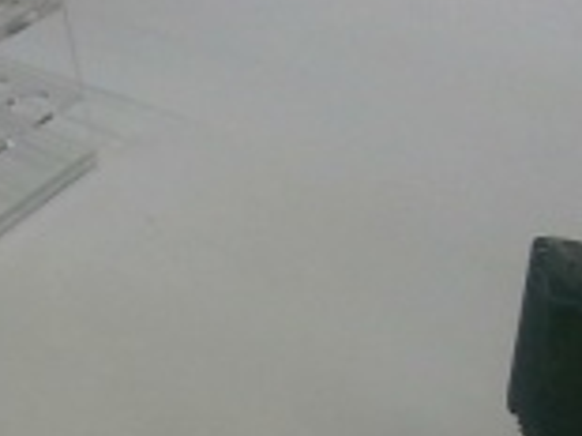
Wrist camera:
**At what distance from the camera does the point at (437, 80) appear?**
About 37.4 centimeters from the camera.

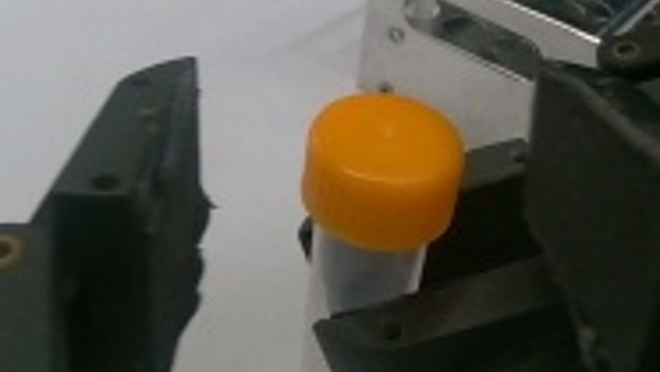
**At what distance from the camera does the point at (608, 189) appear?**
About 8.3 centimeters from the camera.

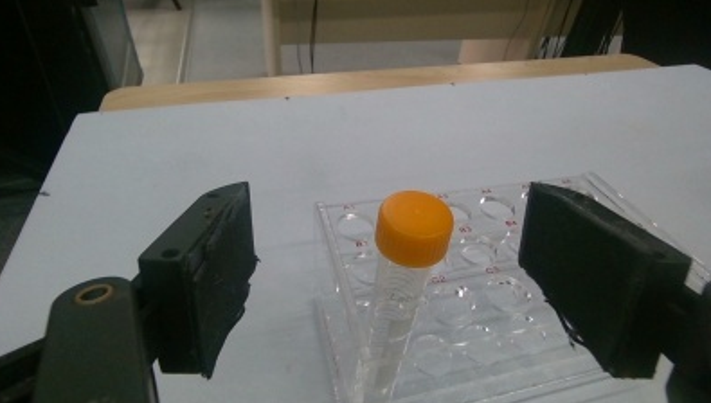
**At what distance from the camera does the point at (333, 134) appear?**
About 36.9 centimeters from the camera.

